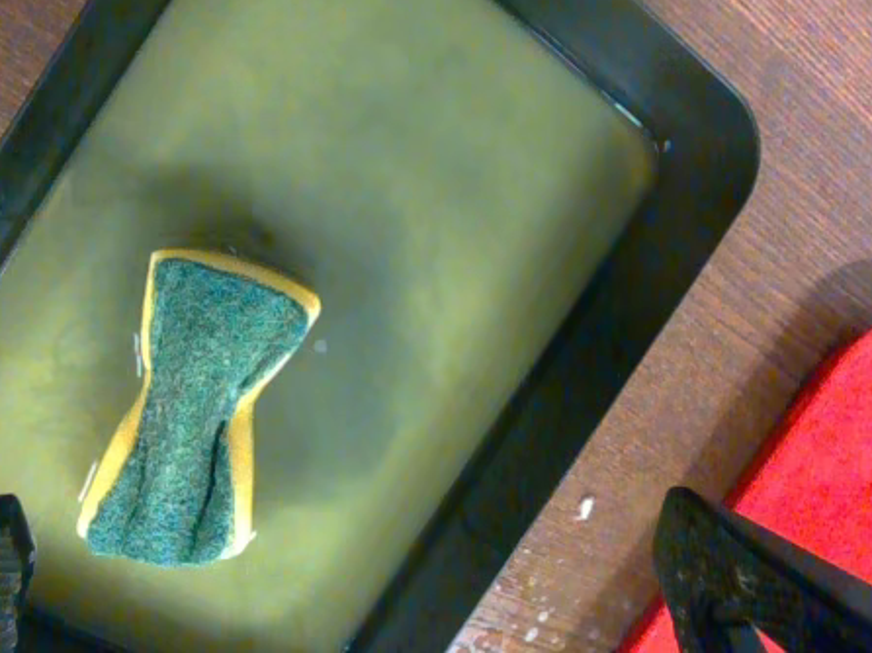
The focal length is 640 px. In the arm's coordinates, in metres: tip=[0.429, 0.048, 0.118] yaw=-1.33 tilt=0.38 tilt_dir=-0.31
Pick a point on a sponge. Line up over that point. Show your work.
Sponge: at (231, 313)
Where the gripper would land: (276, 372)
Error right in the picture ≈ -0.013 m
Error up in the picture ≈ 0.018 m
Picture right, in the arm's axes = (cos(yaw), sin(yaw)) = (cos(-1.33), sin(-1.33)) = (0.238, -0.971)
Picture up, in the arm's axes = (-sin(yaw), cos(yaw)) = (0.971, 0.238)
Move = error right * picture right + error up * picture up = -0.013 * (0.238, -0.971) + 0.018 * (0.971, 0.238) = (0.014, 0.017) m
Target = tip + move = (0.429, 0.048) + (0.014, 0.017) = (0.443, 0.065) m
Length of the move = sqrt(0.014^2 + 0.017^2) = 0.022 m
Lined up before moving (within 0.02 m)? 0.022 >= 0.02, so no
